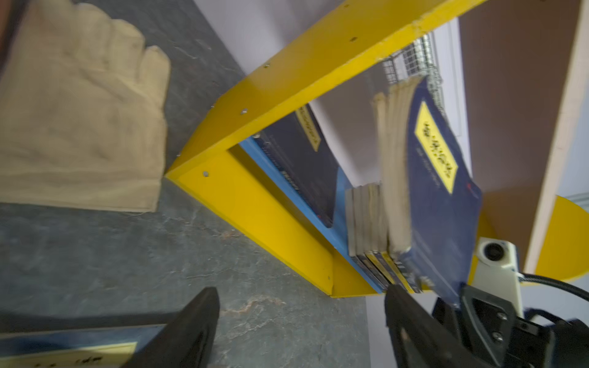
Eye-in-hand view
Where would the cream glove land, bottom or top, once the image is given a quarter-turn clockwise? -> top
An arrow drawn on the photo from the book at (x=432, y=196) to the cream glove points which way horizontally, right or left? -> left
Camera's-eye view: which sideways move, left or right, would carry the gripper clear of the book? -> left
